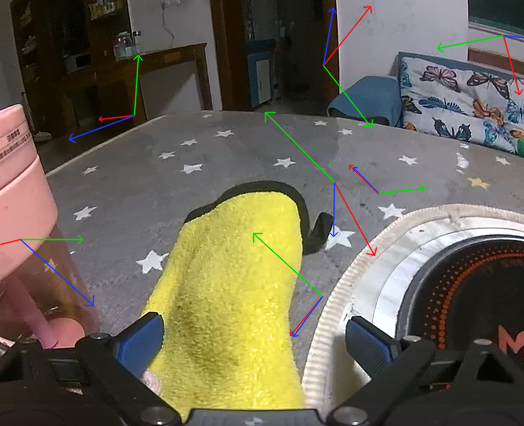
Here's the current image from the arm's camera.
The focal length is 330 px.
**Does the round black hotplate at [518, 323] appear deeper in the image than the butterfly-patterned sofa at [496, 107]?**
No.

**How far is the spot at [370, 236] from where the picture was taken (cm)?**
Roughly 22.1 cm.

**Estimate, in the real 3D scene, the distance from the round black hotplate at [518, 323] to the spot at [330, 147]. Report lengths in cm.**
Roughly 27.7 cm.

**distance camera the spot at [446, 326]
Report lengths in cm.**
Roughly 15.2 cm.

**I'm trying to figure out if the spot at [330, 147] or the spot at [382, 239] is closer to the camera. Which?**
The spot at [382, 239].

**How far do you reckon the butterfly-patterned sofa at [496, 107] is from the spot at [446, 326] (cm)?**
Roughly 162.7 cm.

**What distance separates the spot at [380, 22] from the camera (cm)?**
Roughly 155.0 cm.

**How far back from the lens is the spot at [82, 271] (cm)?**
Roughly 21.0 cm.

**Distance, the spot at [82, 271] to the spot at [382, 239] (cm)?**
Roughly 21.5 cm.

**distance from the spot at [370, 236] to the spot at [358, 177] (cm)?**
Roughly 9.4 cm.

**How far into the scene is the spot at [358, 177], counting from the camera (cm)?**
Roughly 29.9 cm.

